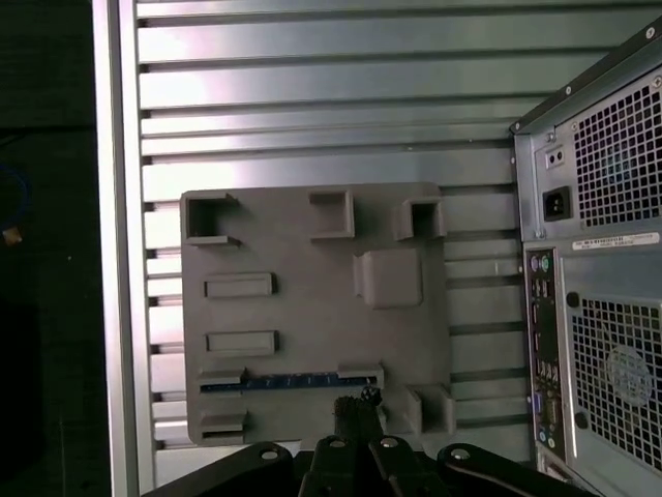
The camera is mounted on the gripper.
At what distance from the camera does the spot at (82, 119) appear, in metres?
Approximately 1.15 metres

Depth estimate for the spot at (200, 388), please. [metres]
Approximately 0.31 metres

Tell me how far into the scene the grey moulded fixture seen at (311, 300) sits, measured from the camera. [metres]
Approximately 0.34 metres

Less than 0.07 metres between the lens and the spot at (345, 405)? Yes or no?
No

